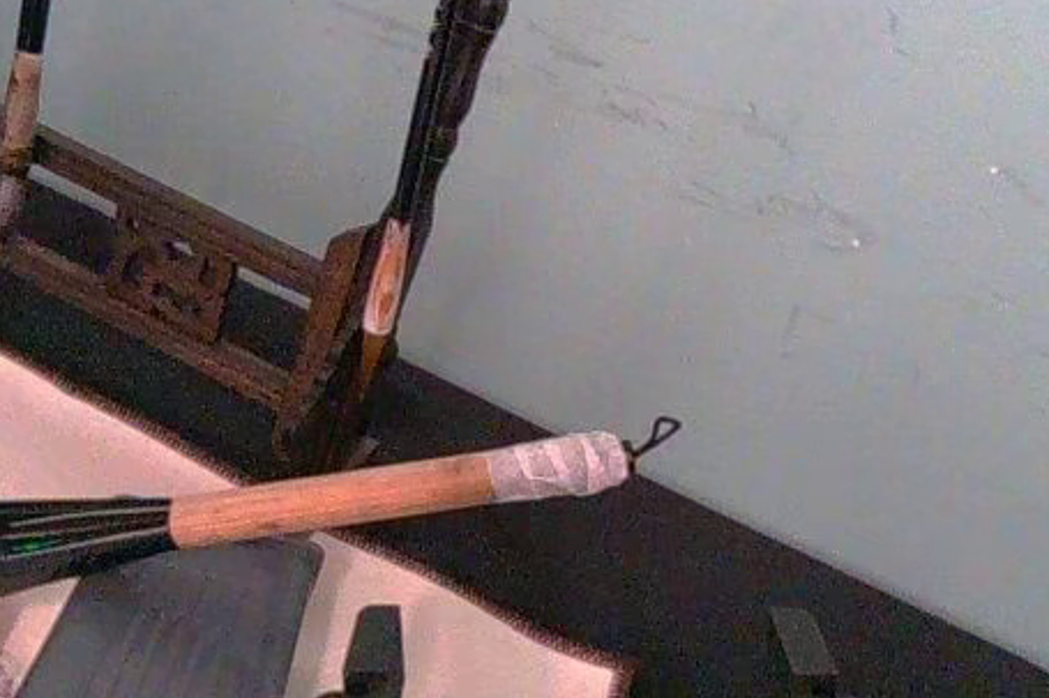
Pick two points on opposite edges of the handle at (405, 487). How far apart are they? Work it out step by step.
True size ≈ 11.5 cm
Edge pixels: (172, 518), (627, 458)
Apparent size = √((627 - 172)² + (518 - 458)²) = 459 px
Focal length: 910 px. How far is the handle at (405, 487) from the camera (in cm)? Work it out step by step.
Depth = focal length · true size / apparent size = 910 · 11.5 / 459 = 22.8 cm
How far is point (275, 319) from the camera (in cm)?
48.3
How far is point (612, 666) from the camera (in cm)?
33.7
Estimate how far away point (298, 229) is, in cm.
48.7
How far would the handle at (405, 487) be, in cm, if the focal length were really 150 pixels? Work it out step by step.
Depth = focal length · true size / apparent size = 150 · 11.5 / 459 = 3.8 cm
